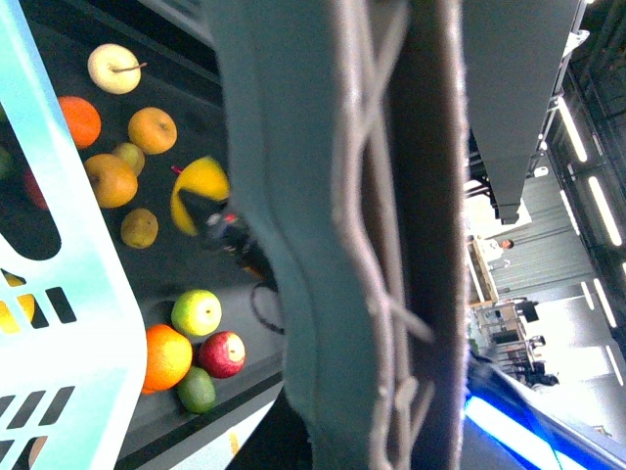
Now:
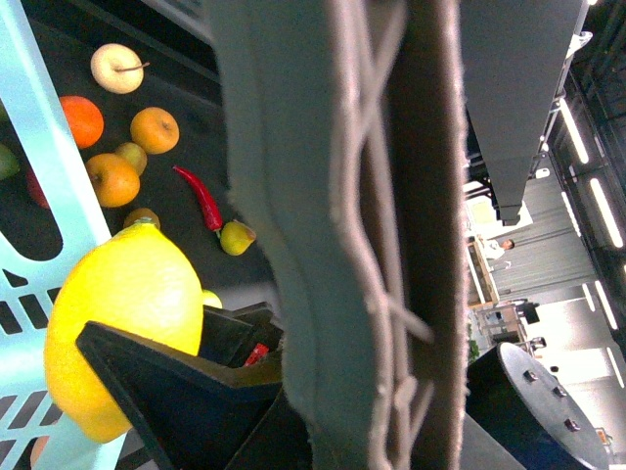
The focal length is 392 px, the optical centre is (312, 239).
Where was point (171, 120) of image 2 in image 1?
[169, 120]
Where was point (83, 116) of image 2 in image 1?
[81, 116]
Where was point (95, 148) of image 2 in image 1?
[92, 148]
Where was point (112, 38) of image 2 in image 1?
[109, 38]
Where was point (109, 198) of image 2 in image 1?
[107, 198]
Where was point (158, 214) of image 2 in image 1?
[156, 215]
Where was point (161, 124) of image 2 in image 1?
[159, 124]
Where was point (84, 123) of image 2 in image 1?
[82, 124]
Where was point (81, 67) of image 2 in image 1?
[79, 67]
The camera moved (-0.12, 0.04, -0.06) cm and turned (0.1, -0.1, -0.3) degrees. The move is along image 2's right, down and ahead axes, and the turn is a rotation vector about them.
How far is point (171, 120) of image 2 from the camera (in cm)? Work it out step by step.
Match in image 1: (169, 120)
Lens distortion: small
Corrected for the turn = (169, 120) rotated by (-0.1, 0.1, 0.3) degrees = (170, 120)
Disparity in x = 170 - 171 = -1 px, too small to triangulate
Depth by eye ≈ 70.0 cm
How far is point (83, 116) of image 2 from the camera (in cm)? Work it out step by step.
Match in image 1: (81, 116)
Lens distortion: small
Corrected for the turn = (81, 116) rotated by (-0.1, 0.1, 0.3) degrees = (83, 116)
Disparity in x = 83 - 83 = 0 px, too small to triangulate
Depth by eye ≈ 54.3 cm
